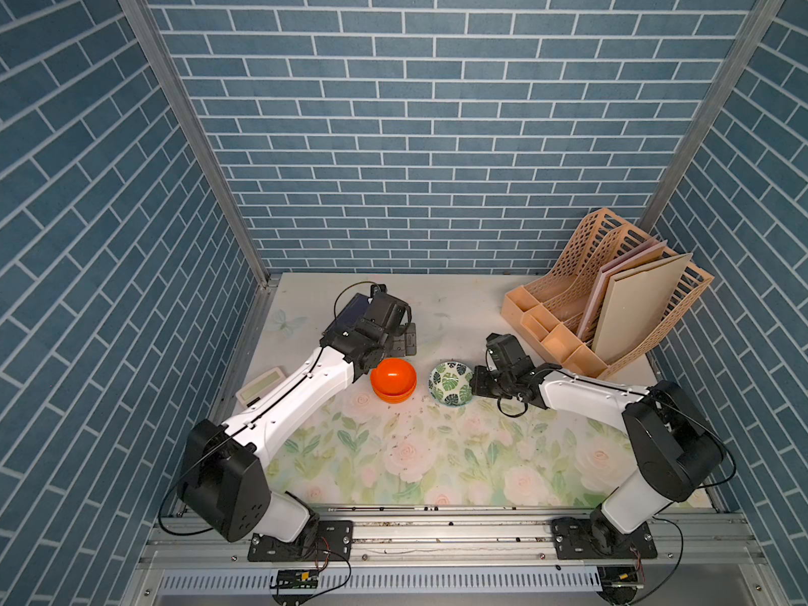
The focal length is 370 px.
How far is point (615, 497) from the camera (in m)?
0.618
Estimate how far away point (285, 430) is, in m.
0.469
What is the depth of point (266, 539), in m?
0.748
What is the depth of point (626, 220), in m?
1.000
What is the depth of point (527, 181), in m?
1.010
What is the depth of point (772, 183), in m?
0.719
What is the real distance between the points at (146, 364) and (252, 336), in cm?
37.5
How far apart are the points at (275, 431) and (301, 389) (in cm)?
6.3
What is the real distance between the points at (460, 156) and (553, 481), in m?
0.813
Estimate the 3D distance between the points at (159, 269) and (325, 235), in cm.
45.9
